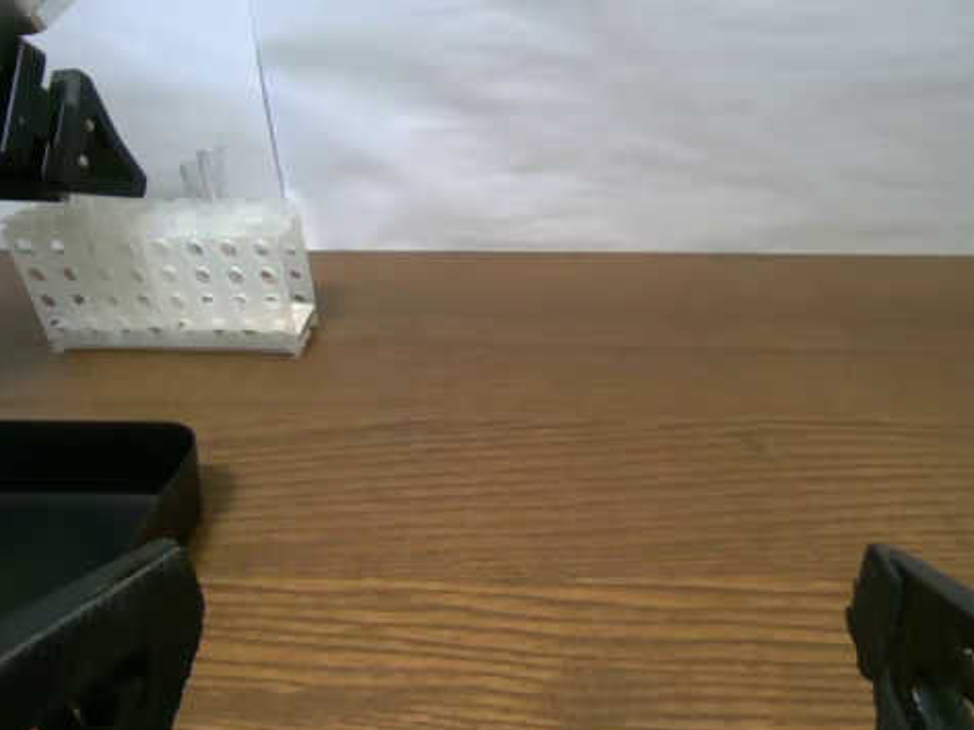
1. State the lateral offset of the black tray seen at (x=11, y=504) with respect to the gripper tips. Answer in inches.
10.5 in left.
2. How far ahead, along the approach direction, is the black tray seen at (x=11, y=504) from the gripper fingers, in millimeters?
194 mm.
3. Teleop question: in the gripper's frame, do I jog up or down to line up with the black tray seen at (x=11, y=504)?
Down.
